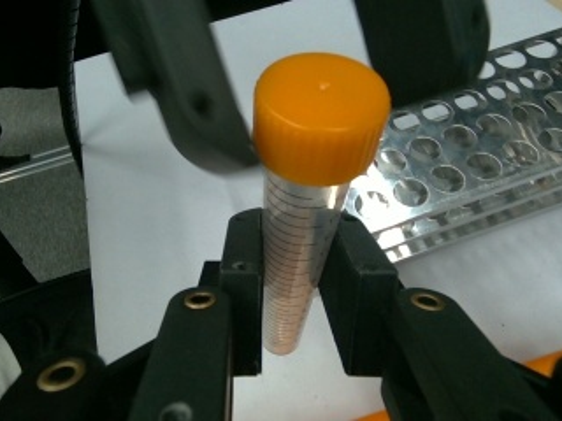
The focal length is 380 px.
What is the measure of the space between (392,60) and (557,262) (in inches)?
10.06

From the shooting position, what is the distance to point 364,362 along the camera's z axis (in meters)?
0.078

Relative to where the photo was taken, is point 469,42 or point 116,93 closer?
point 469,42

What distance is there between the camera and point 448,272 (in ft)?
0.883

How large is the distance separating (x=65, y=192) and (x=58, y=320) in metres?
0.942

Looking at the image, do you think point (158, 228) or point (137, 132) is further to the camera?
point (137, 132)

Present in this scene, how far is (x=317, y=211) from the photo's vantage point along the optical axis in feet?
0.219

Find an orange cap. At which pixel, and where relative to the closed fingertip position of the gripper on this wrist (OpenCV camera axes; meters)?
[320, 118], offset (0.005, -0.019, -0.063)

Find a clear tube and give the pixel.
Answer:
(299, 255)

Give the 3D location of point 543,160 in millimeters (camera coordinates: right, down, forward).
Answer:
(148, -28, 226)

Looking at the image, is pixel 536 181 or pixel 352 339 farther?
pixel 536 181

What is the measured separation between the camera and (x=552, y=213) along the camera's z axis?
28.9 centimetres

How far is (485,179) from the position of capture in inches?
8.74

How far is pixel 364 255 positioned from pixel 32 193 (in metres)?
1.385

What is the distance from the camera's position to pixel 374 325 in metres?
0.075

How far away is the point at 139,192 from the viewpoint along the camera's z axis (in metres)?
0.322

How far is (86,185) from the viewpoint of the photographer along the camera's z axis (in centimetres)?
32.9

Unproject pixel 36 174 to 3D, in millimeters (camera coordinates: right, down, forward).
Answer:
(-828, -122, 1225)

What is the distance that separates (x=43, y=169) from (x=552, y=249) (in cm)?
139.2
